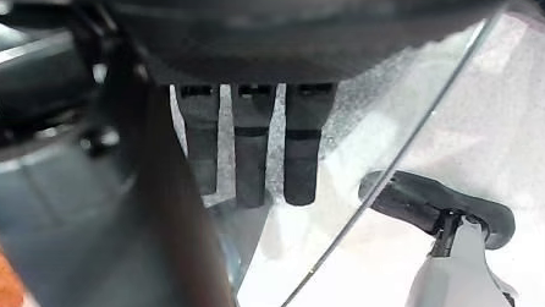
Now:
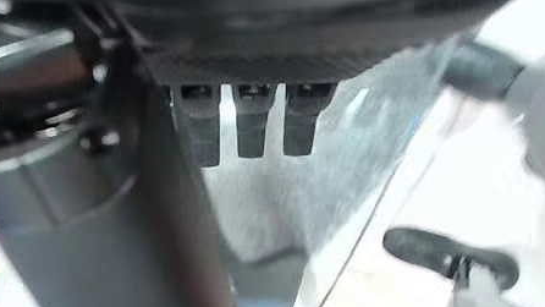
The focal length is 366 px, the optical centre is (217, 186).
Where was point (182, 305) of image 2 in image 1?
on the gripper
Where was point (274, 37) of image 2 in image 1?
on the gripper
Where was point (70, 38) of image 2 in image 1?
on the gripper
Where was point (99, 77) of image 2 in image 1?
on the gripper
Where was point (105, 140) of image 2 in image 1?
on the gripper
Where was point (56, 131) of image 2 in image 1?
on the gripper
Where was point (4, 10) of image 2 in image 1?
on the gripper
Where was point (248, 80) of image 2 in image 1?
on the gripper
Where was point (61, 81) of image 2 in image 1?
on the gripper
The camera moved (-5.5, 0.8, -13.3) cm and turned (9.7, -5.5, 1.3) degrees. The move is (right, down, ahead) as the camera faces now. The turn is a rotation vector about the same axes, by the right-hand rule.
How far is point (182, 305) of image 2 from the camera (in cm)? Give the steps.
In image 1: it moves with the camera, so can't triangulate
Depth ≈ 6.5 cm
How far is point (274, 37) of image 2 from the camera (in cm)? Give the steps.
In image 1: it moves with the camera, so can't triangulate
Depth ≈ 5.1 cm
